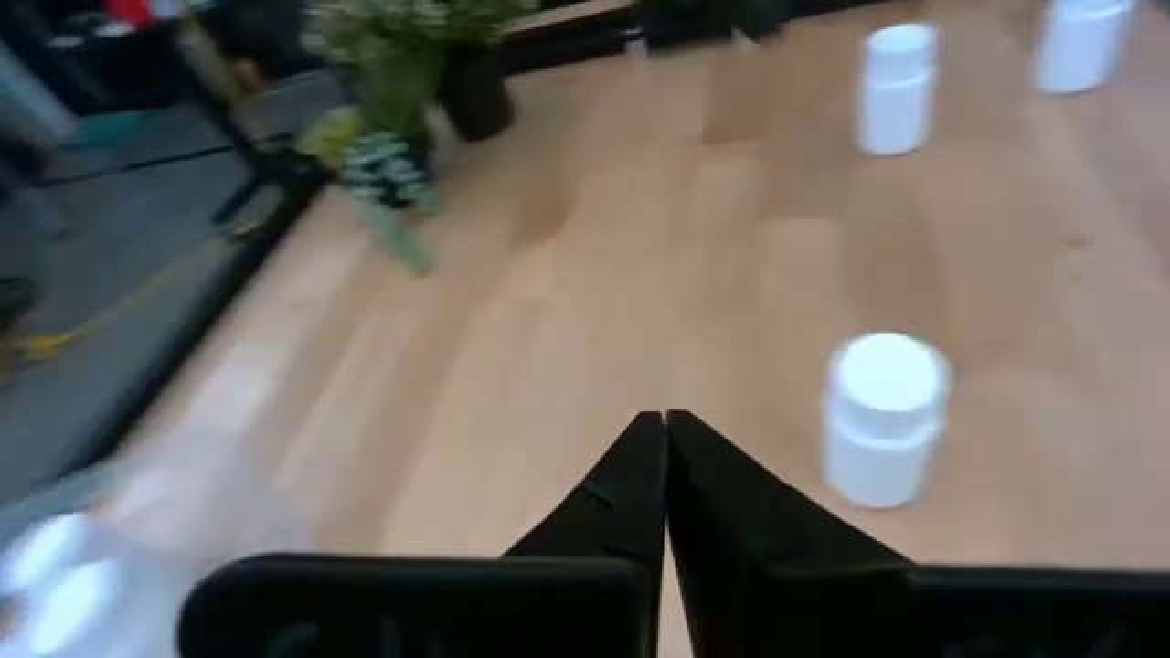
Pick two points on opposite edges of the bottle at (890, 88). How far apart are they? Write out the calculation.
Physical size ≈ 4.4 cm
Endpoints: (862, 87), (933, 91)
Size in pixels = √((933 − 862)² + (91 − 87)²) = 71 px
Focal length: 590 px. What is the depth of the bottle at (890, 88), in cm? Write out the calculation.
Depth = focal length × physical size ÷ size in pixels = 590 × 4.4 ÷ 71 = 36.6 cm
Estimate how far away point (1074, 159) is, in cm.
35.1
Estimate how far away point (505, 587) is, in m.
0.035
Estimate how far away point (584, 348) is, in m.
0.357
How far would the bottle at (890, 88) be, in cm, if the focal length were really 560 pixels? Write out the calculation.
Depth = focal length × physical size ÷ size in pixels = 560 × 4.4 ÷ 71 = 34.7 cm
